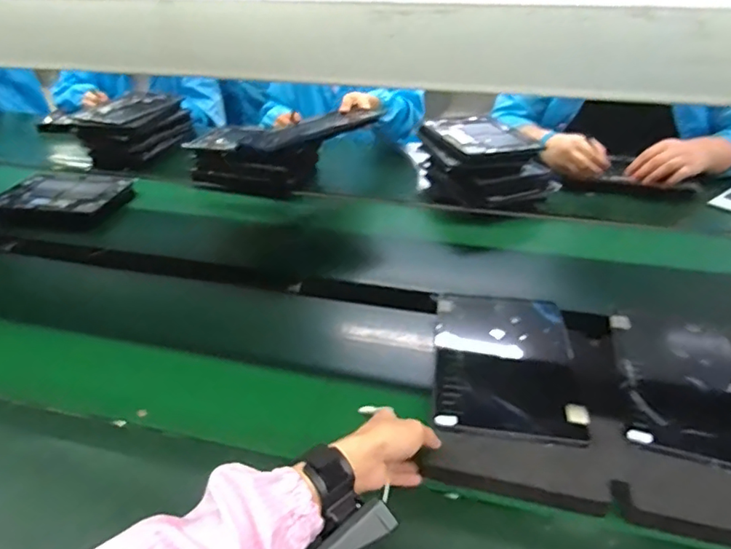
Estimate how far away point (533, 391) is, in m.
0.626
